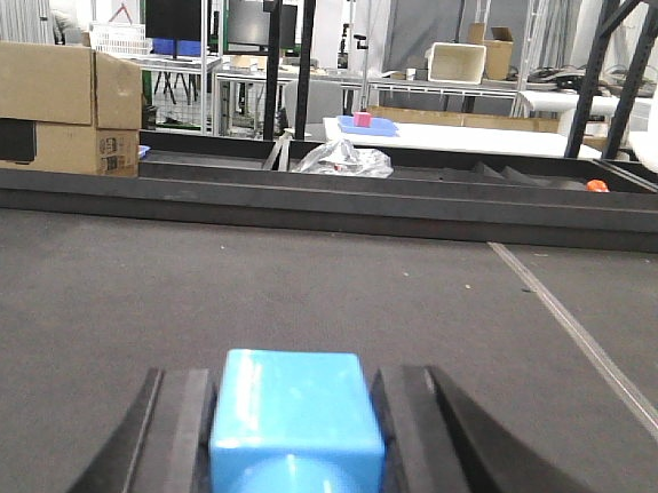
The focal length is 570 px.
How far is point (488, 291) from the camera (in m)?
0.855
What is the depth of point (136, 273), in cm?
83.8
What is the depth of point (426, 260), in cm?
95.3
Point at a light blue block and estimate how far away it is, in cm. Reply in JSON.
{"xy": [292, 412], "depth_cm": 9.6}
